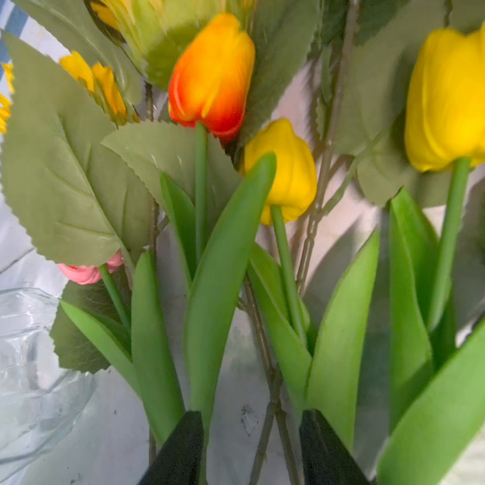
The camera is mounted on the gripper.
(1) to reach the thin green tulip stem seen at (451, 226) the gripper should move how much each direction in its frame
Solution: right 0.068 m, up 0.055 m, forward 0.024 m
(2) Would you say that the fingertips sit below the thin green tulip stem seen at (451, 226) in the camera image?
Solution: yes
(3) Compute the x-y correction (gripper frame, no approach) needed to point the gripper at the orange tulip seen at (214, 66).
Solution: left 0.013 m, up 0.102 m
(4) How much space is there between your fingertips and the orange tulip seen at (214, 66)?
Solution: 0.117 m
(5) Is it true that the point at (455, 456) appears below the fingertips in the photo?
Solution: yes
